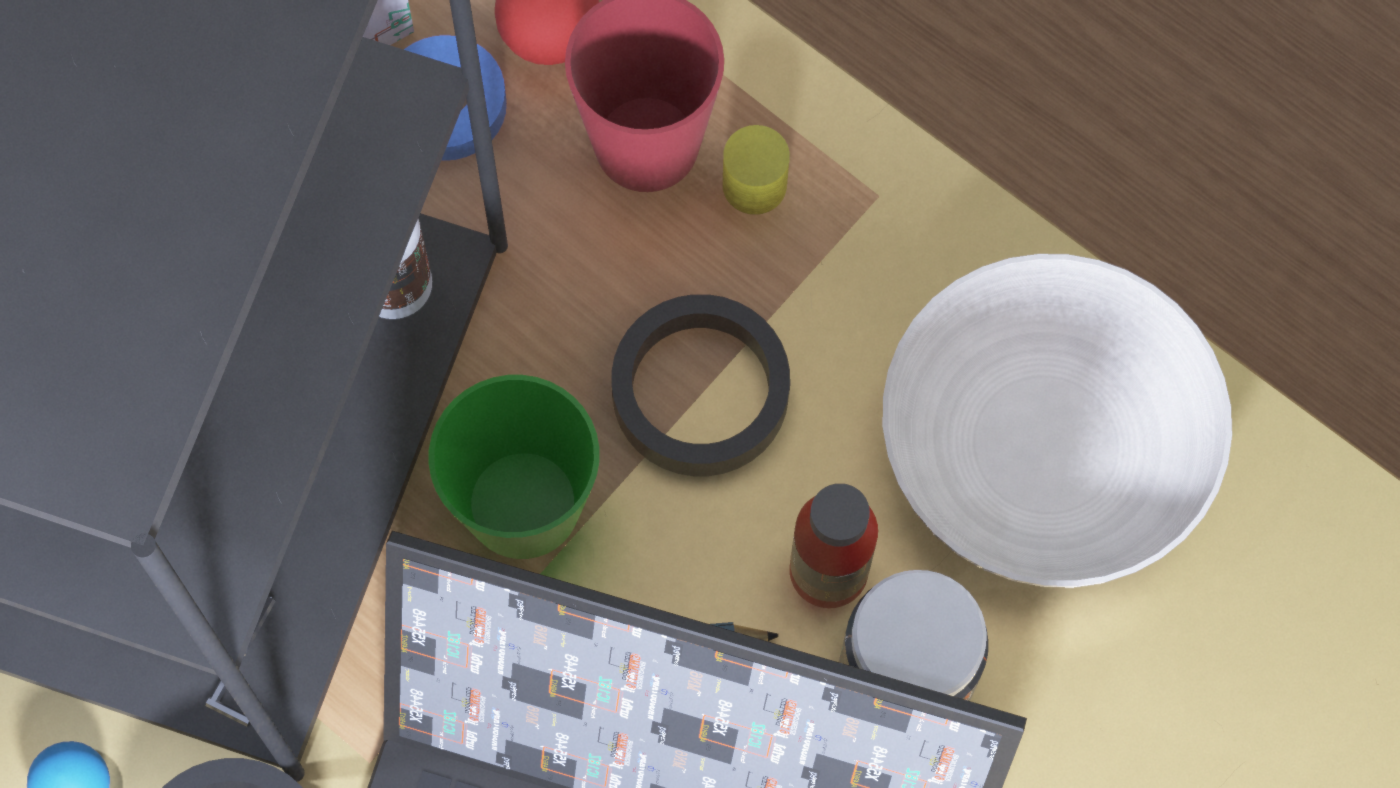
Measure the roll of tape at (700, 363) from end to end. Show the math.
Real size ≈ 10.3 cm
Opposite edges: (700, 294), (700, 475)
Size in pixels = 475 − 294 = 181 px
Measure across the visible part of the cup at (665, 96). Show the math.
Real size ≈ 7.9 cm
Opposite edges: (573, 96), (716, 96)
Size in pixels = 716 − 573 = 143 px
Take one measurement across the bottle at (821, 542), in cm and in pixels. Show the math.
Real size ≈ 4.2 cm
Opposite edges: (793, 537), (873, 553)
Size in pixels = √((873 − 793)² + (553 − 537)²) = 82 px
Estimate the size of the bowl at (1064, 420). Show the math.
Real size ≈ 18.7 cm
Opposite edges: (883, 420), (1230, 420)
Size in pixels = 1230 − 883 = 347 px
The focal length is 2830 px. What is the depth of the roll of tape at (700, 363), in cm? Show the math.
Distance from the camera = focal length × real size ÷ size in pixels = 2830 × 10.3 ÷ 181 = 161.0 cm
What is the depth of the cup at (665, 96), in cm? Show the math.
Distance from the camera = focal length × real size ÷ size in pixels = 2830 × 7.9 ÷ 143 = 156.3 cm
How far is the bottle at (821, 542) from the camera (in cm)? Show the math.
Distance from the camera = focal length × real size ÷ size in pixels = 2830 × 4.2 ÷ 82 = 145.0 cm
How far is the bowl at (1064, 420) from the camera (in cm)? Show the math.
Distance from the camera = focal length × real size ÷ size in pixels = 2830 × 18.7 ÷ 347 = 152.5 cm
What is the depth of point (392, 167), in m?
1.368
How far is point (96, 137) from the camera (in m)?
1.132
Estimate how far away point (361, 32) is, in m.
1.156
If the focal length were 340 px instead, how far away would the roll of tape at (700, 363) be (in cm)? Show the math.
Distance from the camera = focal length × real size ÷ size in pixels = 340 × 10.3 ÷ 181 = 19.3 cm
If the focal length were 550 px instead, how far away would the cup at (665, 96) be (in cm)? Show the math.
Distance from the camera = focal length × real size ÷ size in pixels = 550 × 7.9 ÷ 143 = 30.4 cm
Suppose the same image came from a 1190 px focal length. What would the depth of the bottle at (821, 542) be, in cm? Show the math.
Distance from the camera = focal length × real size ÷ size in pixels = 1190 × 4.2 ÷ 82 = 61.0 cm
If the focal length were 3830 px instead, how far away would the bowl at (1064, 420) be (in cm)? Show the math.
Distance from the camera = focal length × real size ÷ size in pixels = 3830 × 18.7 ÷ 347 = 206.4 cm
